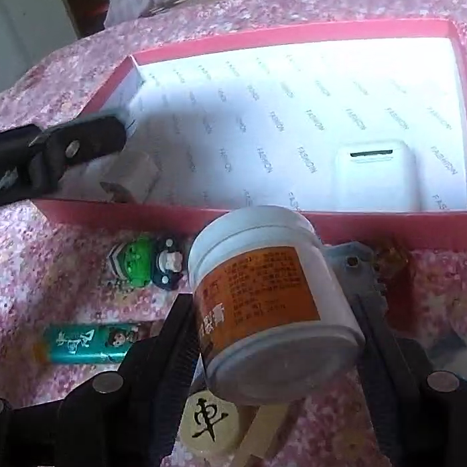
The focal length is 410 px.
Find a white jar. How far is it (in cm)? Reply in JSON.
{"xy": [276, 323], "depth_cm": 8.6}
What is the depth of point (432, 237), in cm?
17.7
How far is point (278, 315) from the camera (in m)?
0.09
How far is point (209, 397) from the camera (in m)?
0.16
